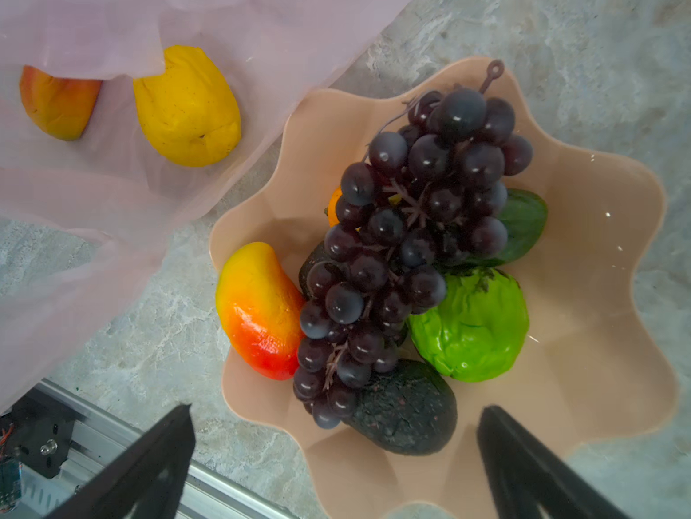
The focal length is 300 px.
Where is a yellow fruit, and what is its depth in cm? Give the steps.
Pixel: (189, 117)
Endpoints: (144, 132), (228, 85)
Span in the image = sqrt((228 - 144)**2 + (132 - 85)**2) = 96 px
True span ~ 6.6 cm
Depth = focal length * true span / span in the image = 300 * 6.6 / 96 = 20.6 cm
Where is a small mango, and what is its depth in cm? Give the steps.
Pixel: (258, 297)
Endpoints: (229, 259), (296, 368)
Span in the image = sqrt((296 - 229)**2 + (368 - 259)**2) = 128 px
True span ~ 7.2 cm
Depth = focal length * true span / span in the image = 300 * 7.2 / 128 = 16.9 cm
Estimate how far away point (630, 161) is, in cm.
14.1
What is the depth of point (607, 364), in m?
0.16
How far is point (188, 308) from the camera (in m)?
0.28
